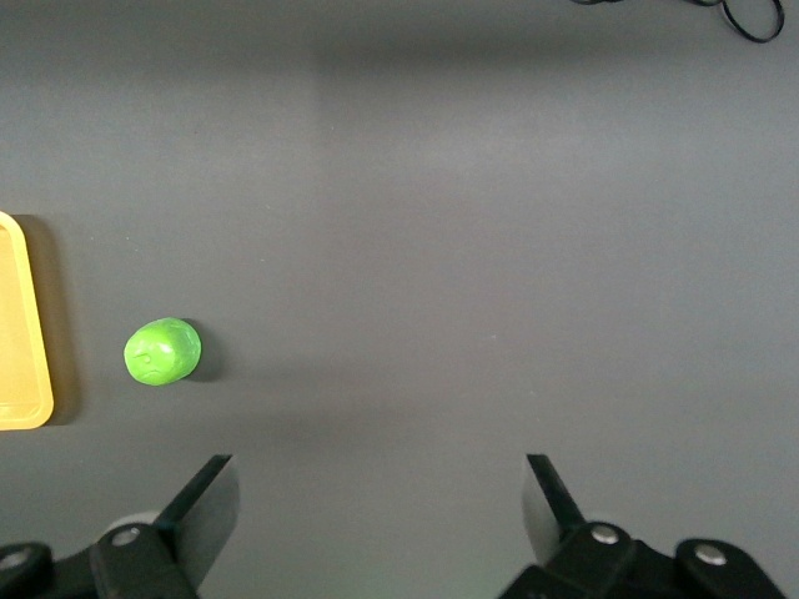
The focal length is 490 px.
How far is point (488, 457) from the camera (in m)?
0.618
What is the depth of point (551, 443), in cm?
61.4
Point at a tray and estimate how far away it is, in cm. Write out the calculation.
Position in the image: (33, 388)
Opposite edges: (27, 248), (27, 428)
Span in the image = 428 - 248 = 180 px
True span: about 22.4 cm
Distance from the camera = focal length * true span / span in the image = 490 * 22.4 / 180 = 61.0 cm
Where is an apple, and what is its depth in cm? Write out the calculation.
Position in the image: (164, 352)
Opposite edges: (151, 322), (174, 381)
Span in the image = sqrt((174 - 151)^2 + (381 - 322)^2) = 63 px
True span: about 7.3 cm
Distance from the camera = focal length * true span / span in the image = 490 * 7.3 / 63 = 56.8 cm
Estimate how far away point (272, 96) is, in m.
0.545
